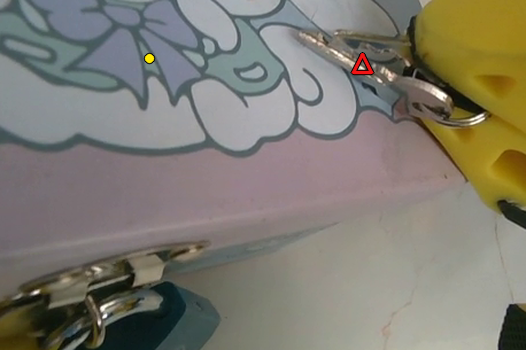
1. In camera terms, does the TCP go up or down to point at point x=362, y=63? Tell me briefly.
Up, toward point x=362, y=63.
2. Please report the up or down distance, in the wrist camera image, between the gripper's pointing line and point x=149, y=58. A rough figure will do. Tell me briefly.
That's 2 inches up, gripper frame.
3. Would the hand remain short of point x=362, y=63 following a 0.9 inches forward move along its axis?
nope
